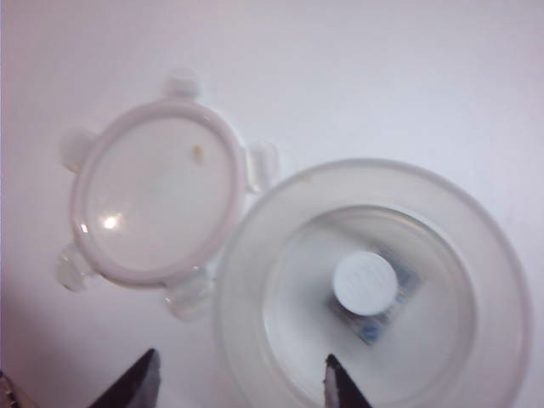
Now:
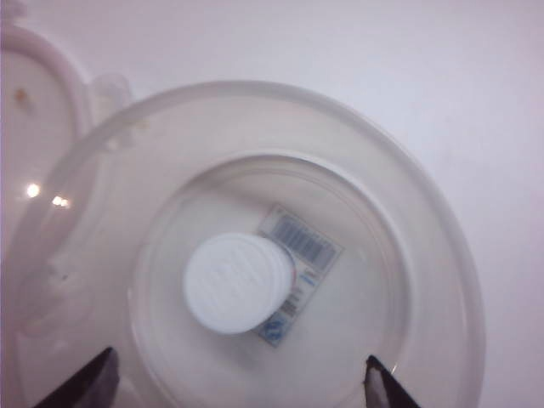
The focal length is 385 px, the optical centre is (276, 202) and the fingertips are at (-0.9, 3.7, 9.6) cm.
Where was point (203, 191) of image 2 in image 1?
[320, 227]
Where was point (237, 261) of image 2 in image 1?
[369, 270]
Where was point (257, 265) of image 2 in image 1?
[384, 272]
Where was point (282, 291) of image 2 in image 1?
[392, 297]
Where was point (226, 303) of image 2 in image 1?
[360, 296]
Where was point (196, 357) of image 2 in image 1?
[308, 347]
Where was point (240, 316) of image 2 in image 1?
[368, 305]
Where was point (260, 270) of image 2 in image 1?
[384, 278]
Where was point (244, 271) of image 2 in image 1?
[373, 277]
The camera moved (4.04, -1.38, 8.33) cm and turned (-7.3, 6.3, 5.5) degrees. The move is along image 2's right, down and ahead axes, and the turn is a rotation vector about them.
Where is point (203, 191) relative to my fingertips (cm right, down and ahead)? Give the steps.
Match in image 1: (320, 227)
Lens distortion: small
With the camera's turn undone = (320, 227) rotated by (7.3, -6.3, -5.5) degrees = (277, 176)
Parallax in x = 277 - 203 = 74 px
Pixels from centre = 277 - 276 = 1 px
Depth = (focal length * move right - pixels from centre * move ahead) / parallax = (385 * 4.04 - 1 * 8.33) / 74 = (1555.4 - 8.33) / 74 = 1547.07 / 74 = 20.9 cm
Right of the camera = (x - centre x) * depth / focal length = (203 - 276) * 20.9 / 385 = -4.0 cm
Down from the camera = (y - centre y) * depth / focal length = (191 - 202) * 20.9 / 385 = -0.6 cm
Offset = (right, down, depth) - fingertips = (-4.0, -0.6, 20.9) - (-0.9, 3.7, 9.6) = (-3.1, -4.3, 11.3) cm
Is that point where the fingertips would close? no
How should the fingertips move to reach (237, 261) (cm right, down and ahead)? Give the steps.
Match in image 1: (369, 270)
Lens distortion: small
With the camera's turn undone = (369, 270) rotated by (7.3, -6.3, -5.5) degrees = (328, 213)
Parallax in x = 328 - 237 = 91 px
Pixels from centre = 328 - 276 = 52 px
Depth = (focal length * move right - pixels from centre * move ahead) / parallax = (385 * 4.04 - 52 * 8.33) / 91 = (1555.4 - 433.16) / 91 = 1122.24 / 91 = 12.3 cm
Right of the camera = (x - centre x) * depth / focal length = (237 - 276) * 12.3 / 385 = -1.2 cm
Down from the camera = (y - centre y) * depth / focal length = (261 - 202) * 12.3 / 385 = 1.9 cm
Offset = (right, down, depth) - fingertips = (-1.2, 1.9, 12.3) - (-0.9, 3.7, 9.6) = (-0.3, -1.8, 2.7) cm
Is that point where the fingertips would close? no
